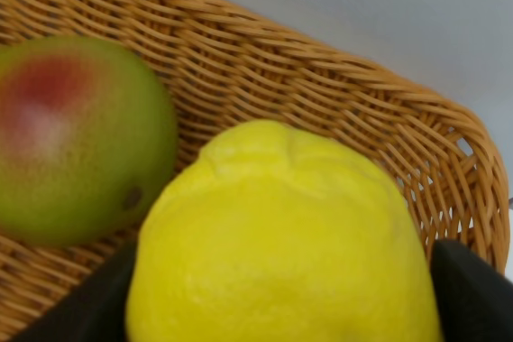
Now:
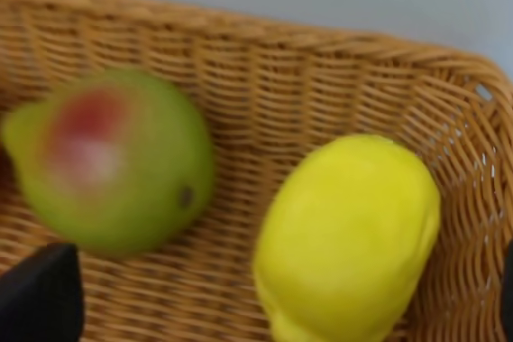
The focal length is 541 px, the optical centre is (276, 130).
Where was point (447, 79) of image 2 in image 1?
[432, 125]
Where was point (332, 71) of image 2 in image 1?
[320, 89]
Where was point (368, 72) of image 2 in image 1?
[356, 99]
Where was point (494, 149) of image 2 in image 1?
[465, 205]
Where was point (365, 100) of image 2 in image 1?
[345, 126]
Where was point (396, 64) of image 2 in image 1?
[386, 98]
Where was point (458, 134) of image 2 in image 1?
[430, 181]
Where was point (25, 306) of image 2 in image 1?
on the gripper
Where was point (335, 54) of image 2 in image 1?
[329, 72]
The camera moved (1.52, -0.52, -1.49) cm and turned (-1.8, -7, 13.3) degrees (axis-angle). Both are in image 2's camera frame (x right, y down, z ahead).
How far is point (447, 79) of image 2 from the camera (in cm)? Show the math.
Match in image 1: (432, 125)
Lens distortion: small
With the camera's turn undone = (432, 125) rotated by (1.8, 7, -13.3) degrees = (499, 62)
Shift in x = 499 - 447 = 52 px
Pixels from centre = 499 - 276 = 223 px
Depth = (focal length × move right - pixels from centre × move ahead) / shift = (541 × 1.52 - 223 × (-1.49)) / 52 = (822.32 - (-332.27)) / 52 = 1154.59 / 52 = 22.2 cm
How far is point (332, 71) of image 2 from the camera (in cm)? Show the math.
Match in image 1: (320, 89)
Lens distortion: small
With the camera's turn undone = (320, 89) rotated by (1.8, 7, -13.3) degrees = (374, 54)
Shift in x = 374 - 332 = 42 px
Pixels from centre = 374 - 276 = 98 px
Depth = (focal length × move right - pixels from centre × move ahead) / shift = (541 × 1.52 - 98 × (-1.49)) / 42 = (822.32 - (-146.02)) / 42 = 968.34 / 42 = 23.1 cm
